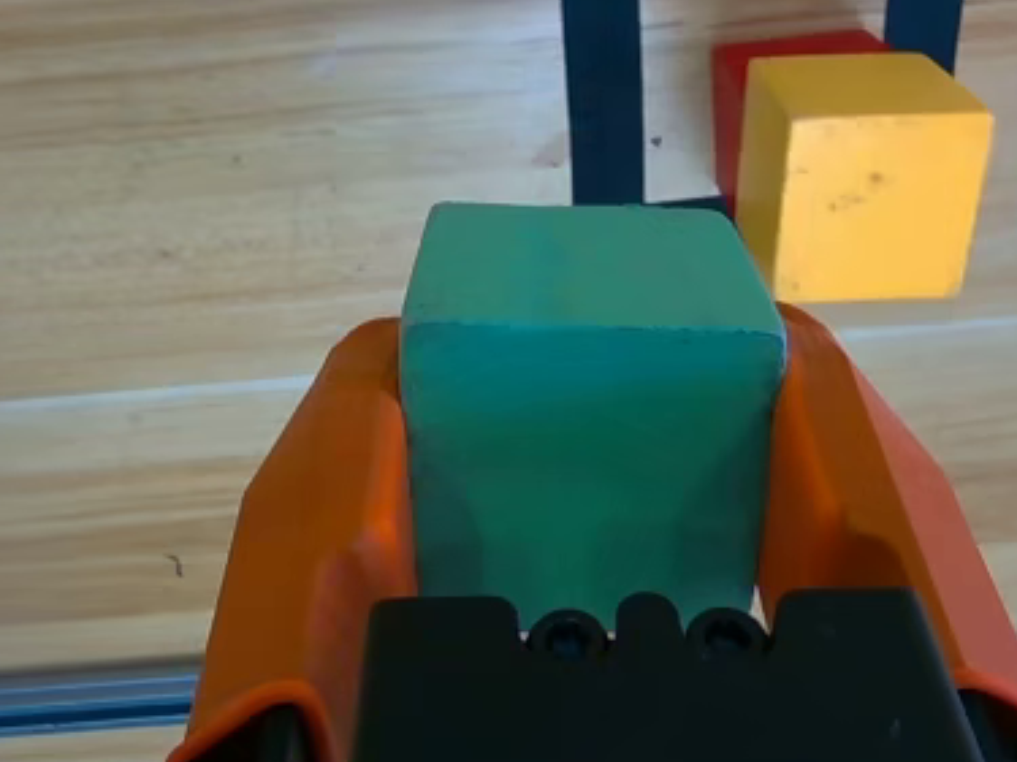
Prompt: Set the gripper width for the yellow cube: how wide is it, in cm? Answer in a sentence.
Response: From the image, the width of the yellow cube is estimated at 4.8 centimeters.

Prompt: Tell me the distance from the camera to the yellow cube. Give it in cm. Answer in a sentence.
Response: The z-distance from the camera to the yellow cube is 20.3 centimeters.

